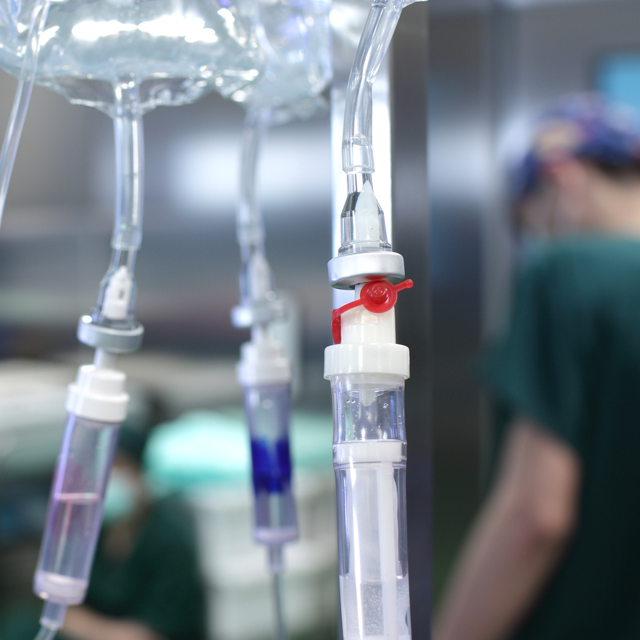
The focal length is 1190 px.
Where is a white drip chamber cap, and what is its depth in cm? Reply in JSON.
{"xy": [99, 394], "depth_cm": 39.3}
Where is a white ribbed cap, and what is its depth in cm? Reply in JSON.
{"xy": [367, 345], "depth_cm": 32.8}
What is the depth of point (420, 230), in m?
0.41
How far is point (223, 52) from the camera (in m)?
0.39
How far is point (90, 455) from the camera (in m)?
0.40
